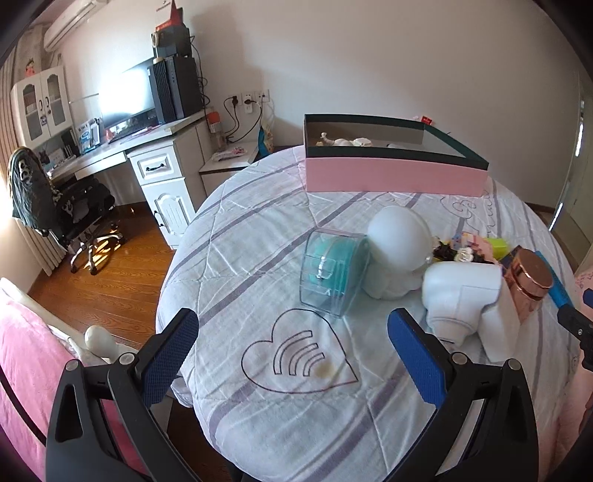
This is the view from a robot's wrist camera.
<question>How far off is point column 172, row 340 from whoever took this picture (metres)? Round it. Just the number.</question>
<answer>0.08</answer>
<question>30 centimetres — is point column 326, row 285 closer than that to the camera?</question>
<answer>Yes.</answer>
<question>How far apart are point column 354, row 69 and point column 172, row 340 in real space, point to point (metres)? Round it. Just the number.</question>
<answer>1.52</answer>
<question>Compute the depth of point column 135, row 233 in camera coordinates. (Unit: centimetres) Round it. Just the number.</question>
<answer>152</answer>
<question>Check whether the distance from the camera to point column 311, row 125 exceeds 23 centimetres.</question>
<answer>Yes.</answer>
